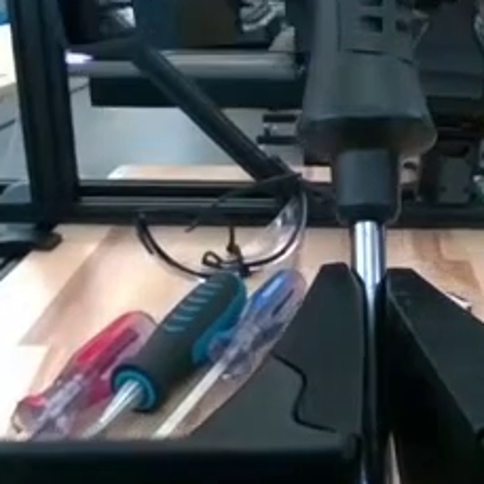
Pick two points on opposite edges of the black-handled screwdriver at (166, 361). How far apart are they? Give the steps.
Real size ≈ 2.9 cm
Opposite edges: (146, 342), (184, 379)
Apparent size = √((184 - 146)² + (379 - 342)²) = 53 px
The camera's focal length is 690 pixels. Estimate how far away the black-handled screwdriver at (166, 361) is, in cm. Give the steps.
Depth = focal length · real size / apparent size = 690 · 2.9 / 53 = 37.8 cm
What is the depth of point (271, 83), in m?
0.935
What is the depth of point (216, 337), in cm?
40.1
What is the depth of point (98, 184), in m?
0.670
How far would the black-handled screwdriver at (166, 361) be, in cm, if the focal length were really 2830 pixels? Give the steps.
Depth = focal length · real size / apparent size = 2830 · 2.9 / 53 = 154.8 cm
